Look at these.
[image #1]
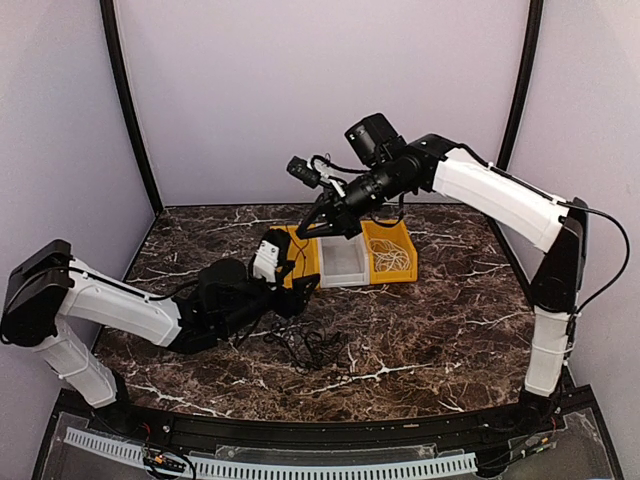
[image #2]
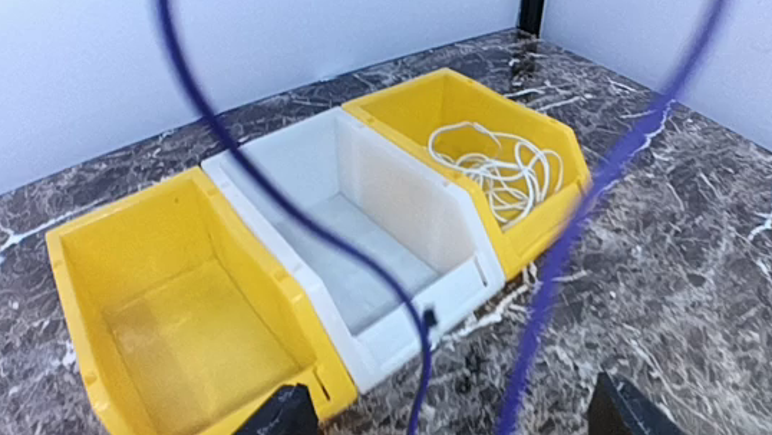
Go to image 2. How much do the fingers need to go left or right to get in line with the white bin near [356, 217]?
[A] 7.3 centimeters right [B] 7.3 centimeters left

B

